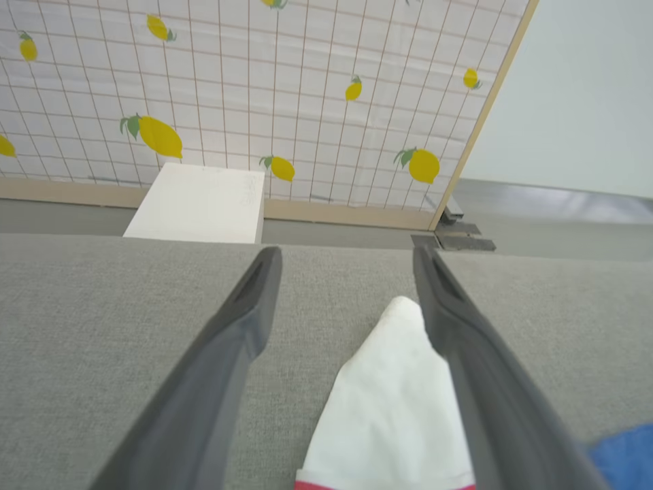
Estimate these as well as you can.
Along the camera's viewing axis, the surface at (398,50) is twenty-four inches out.
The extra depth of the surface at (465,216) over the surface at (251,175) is eleven inches.
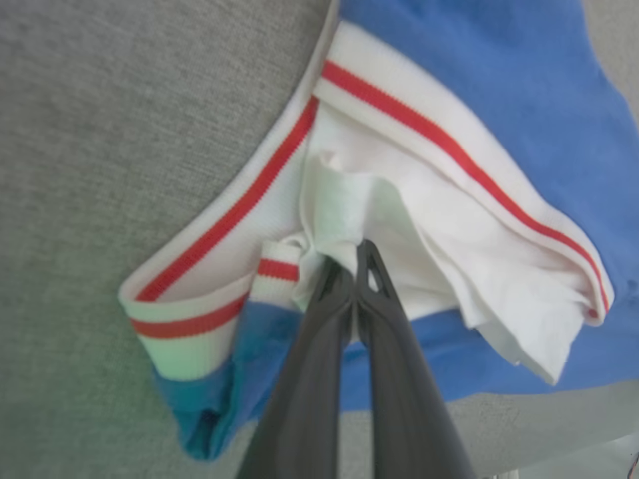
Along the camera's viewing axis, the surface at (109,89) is three inches out.
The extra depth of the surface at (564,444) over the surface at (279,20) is five inches.
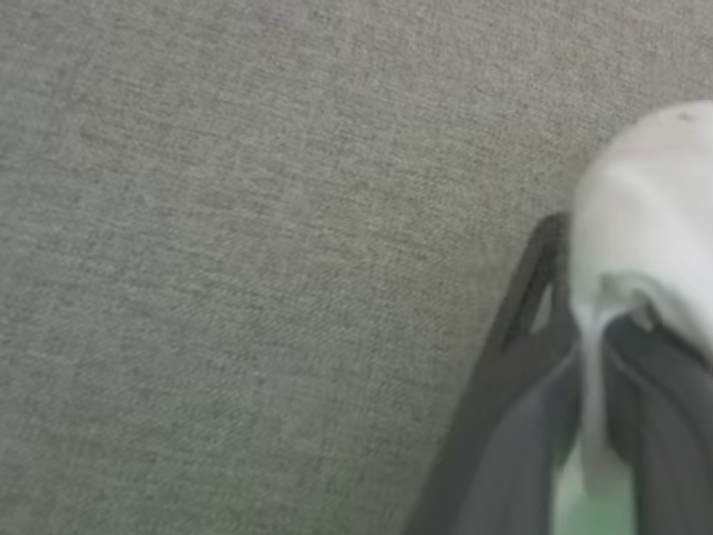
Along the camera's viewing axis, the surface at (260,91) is seven inches out.
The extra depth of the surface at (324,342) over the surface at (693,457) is three inches.
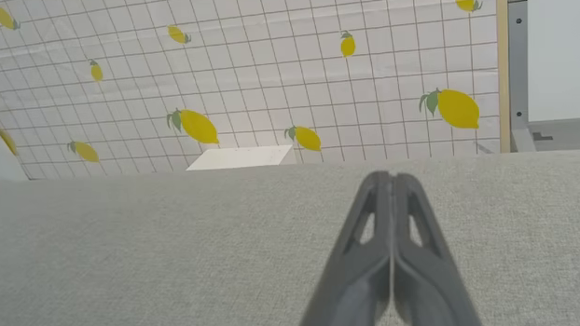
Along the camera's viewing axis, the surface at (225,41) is thirty-nine inches out.
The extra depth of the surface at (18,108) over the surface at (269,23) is fourteen inches.
